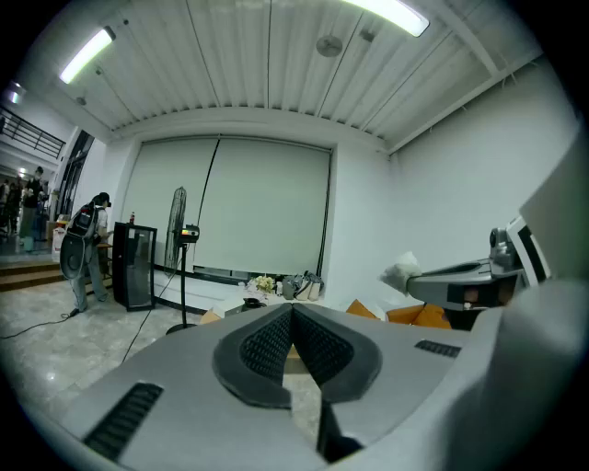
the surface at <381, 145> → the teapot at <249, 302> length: 2.80 meters
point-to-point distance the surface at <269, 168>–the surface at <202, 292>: 1.90 meters
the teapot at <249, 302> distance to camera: 0.91 meters
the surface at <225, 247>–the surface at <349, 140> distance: 2.40 meters
